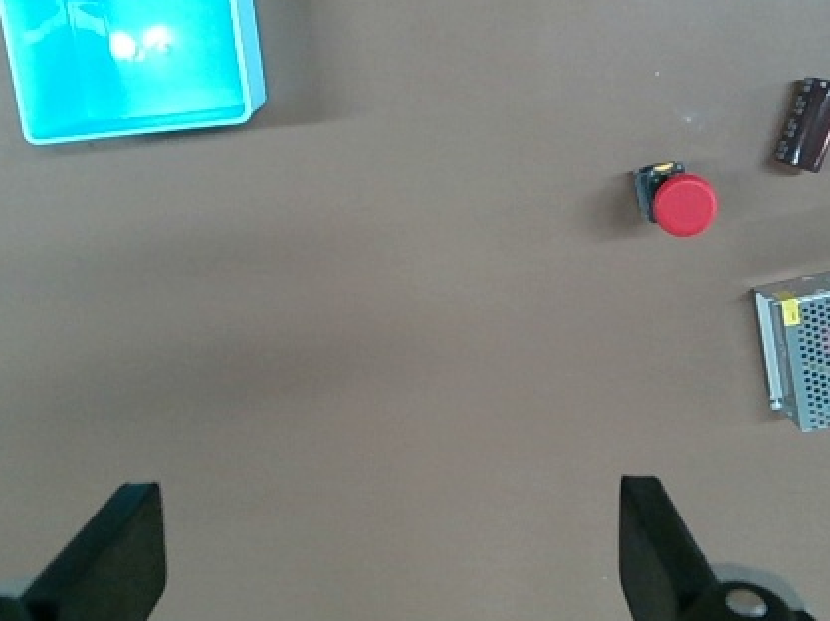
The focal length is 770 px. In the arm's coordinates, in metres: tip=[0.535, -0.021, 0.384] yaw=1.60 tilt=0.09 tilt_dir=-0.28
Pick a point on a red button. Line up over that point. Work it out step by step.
Red button: at (683, 206)
Where the gripper would land: (444, 197)
Gap right in the image ≈ 0.149 m
Gap up in the image ≈ 0.003 m
Image right, in the arm's axes = (cos(yaw), sin(yaw)) = (cos(1.60), sin(1.60)) = (-0.029, 1.000)
Image up, in the arm's axes = (-sin(yaw), cos(yaw)) = (-1.000, -0.029)
Move = gap right · image right + gap up · image up = 0.149 · (-0.029, 1.000) + 0.003 · (-1.000, -0.029) = (-0.007, 0.149) m
New position = tip + move = (0.535, -0.021) + (-0.007, 0.149) = (0.528, 0.128) m
Length of the move = √((-0.007)² + 0.149²) = 0.149 m
Already lined up (within 0.02 m)? 0.149 ≥ 0.02, so no
